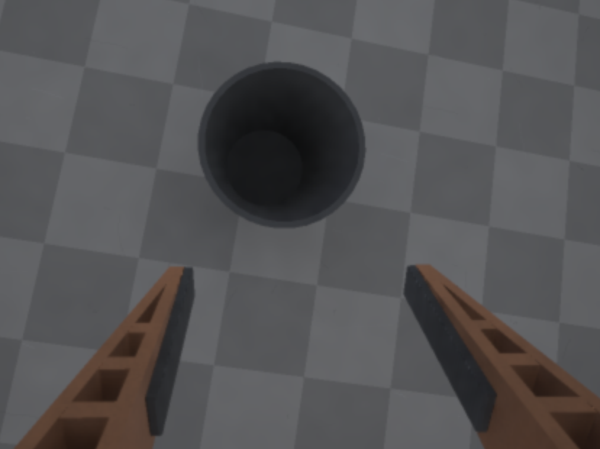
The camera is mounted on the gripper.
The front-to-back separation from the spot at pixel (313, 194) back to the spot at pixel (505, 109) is 0.070m.
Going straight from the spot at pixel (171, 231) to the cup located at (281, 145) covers 0.085m.
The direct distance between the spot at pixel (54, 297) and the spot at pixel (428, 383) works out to 0.228m.
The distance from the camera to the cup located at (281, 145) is 0.255m.
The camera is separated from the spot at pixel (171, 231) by 0.245m.
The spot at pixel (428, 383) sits 0.276m from the camera.
